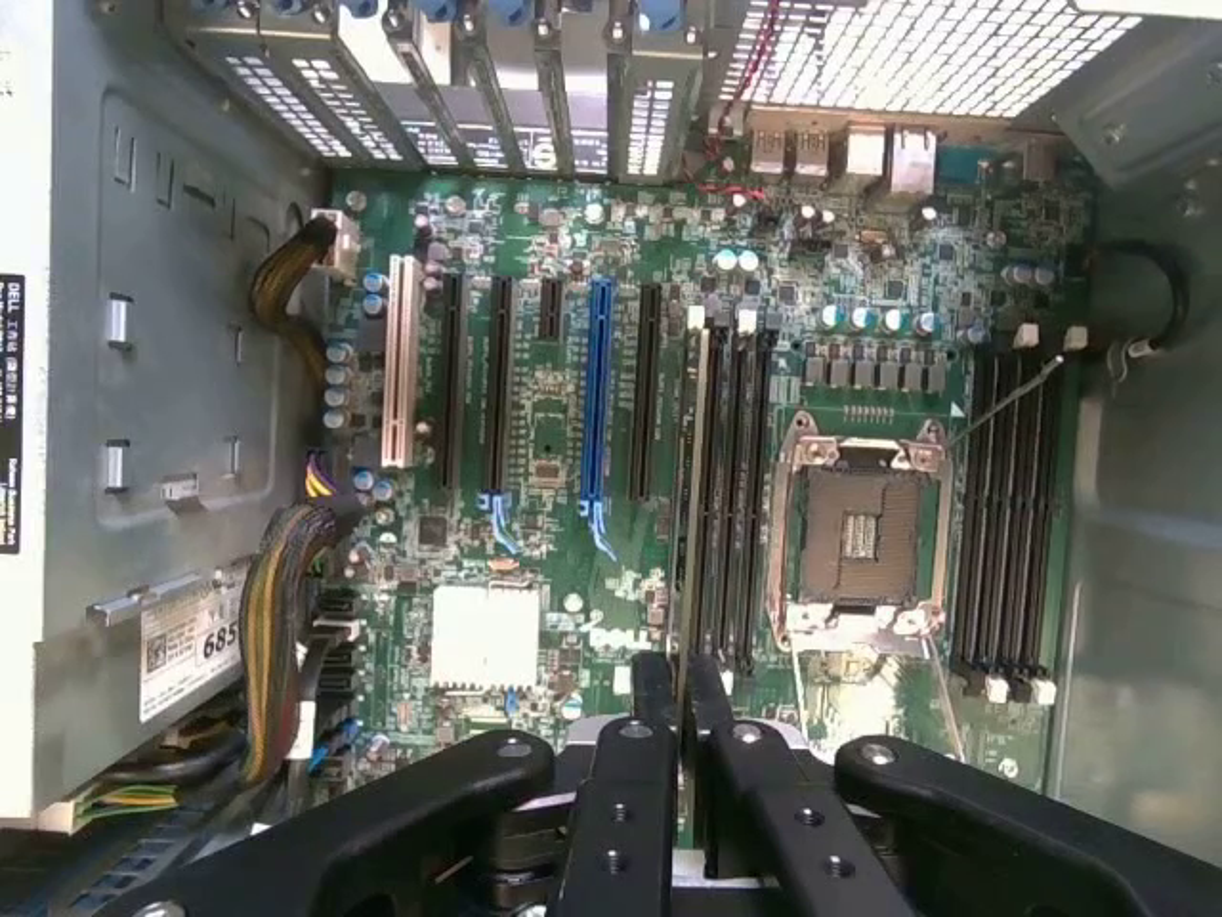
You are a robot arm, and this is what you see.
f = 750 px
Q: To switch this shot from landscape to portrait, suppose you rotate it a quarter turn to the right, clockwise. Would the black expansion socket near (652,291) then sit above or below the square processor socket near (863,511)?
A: Above.
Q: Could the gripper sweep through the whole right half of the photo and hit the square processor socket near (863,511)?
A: Yes.
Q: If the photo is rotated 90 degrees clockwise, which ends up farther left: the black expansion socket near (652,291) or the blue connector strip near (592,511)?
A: The blue connector strip.
